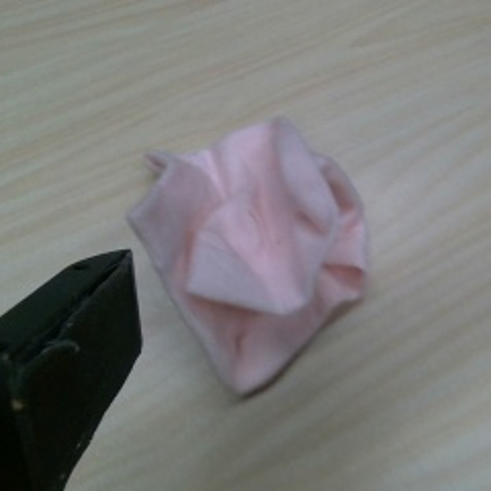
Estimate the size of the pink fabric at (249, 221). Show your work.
Real size ~ 8.2 cm
Opposite edges: (205, 150), (316, 329)
Apparent size = sqrt((316 - 205)**2 + (329 - 150)**2) = 211 px
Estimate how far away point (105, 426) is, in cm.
14.2
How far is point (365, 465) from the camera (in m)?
0.140
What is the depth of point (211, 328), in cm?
13.0
